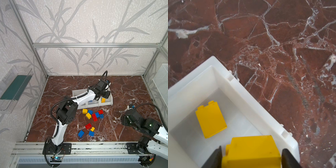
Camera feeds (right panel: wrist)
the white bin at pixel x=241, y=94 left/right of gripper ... Left
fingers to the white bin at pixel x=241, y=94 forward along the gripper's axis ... 59 mm
